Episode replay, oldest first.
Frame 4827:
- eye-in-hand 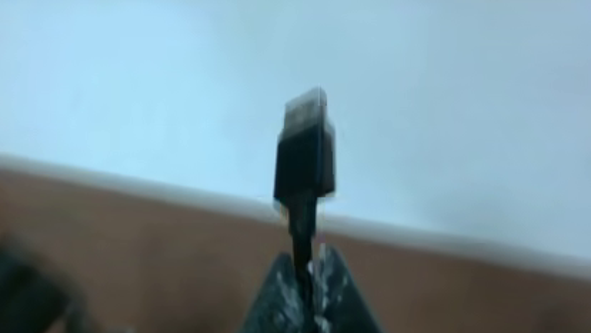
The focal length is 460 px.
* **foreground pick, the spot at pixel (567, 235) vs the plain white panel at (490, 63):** plain white panel at (490, 63)
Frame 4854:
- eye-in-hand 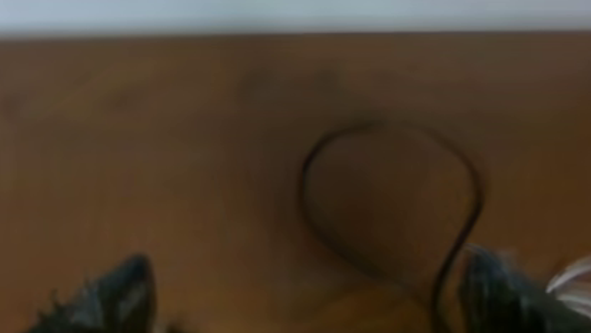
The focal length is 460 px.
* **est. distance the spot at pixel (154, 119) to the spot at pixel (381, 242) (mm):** 249
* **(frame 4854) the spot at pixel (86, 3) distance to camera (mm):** 492
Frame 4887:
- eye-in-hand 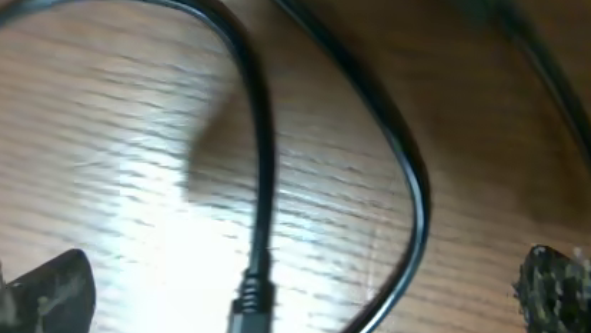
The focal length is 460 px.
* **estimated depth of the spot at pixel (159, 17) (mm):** 110
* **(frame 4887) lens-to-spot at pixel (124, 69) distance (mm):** 115
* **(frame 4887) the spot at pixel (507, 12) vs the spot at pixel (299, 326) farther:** spot at pixel (299, 326)
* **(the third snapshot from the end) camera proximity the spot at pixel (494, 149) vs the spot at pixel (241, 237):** spot at pixel (494, 149)
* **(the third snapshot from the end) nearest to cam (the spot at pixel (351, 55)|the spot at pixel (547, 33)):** spot at pixel (547, 33)
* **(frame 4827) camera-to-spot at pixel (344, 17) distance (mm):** 479
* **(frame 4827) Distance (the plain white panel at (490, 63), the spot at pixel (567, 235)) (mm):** 236
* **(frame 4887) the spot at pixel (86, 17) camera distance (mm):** 112
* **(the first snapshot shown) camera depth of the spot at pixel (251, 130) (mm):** 617
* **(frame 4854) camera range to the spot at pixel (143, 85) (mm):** 480
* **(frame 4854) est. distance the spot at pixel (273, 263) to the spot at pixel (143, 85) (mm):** 232
